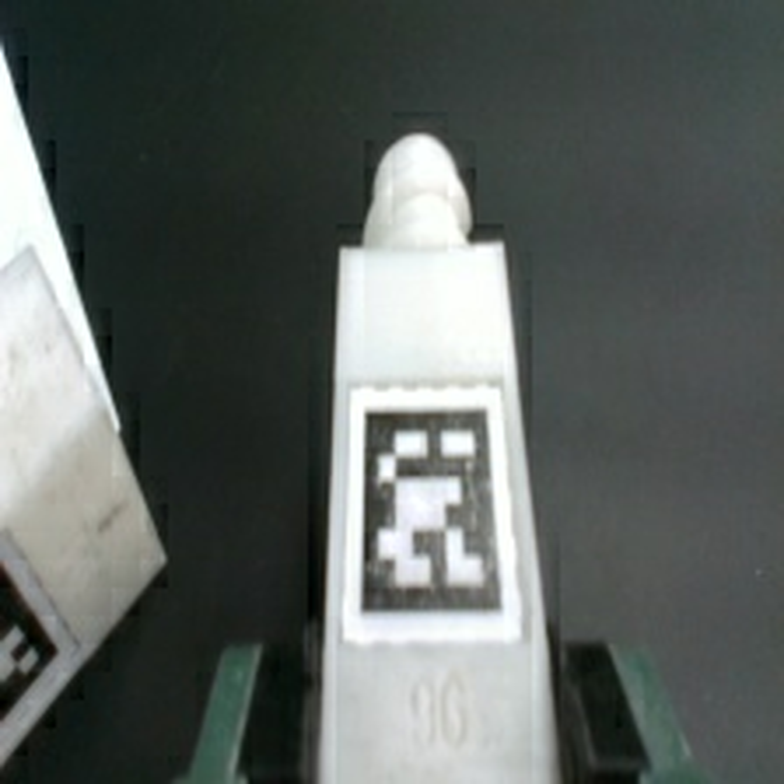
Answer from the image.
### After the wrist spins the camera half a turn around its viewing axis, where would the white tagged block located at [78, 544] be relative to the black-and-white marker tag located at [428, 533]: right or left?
right

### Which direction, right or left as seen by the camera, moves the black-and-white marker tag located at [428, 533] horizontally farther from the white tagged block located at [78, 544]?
right

